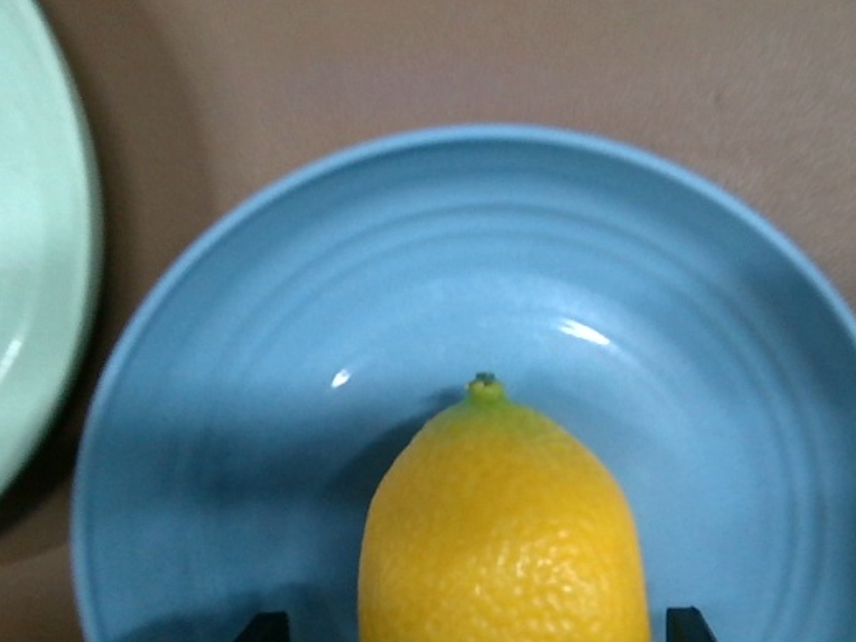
Which border of the image, left or right, is nearer to the pale mint-green plate near (45,176)?
Answer:
Left.
If a pan meant to centre the pale mint-green plate near (45,176) went the right way but far too far, which edge of the view would the pale mint-green plate near (45,176) drift toward, left or right?
Answer:
Right.
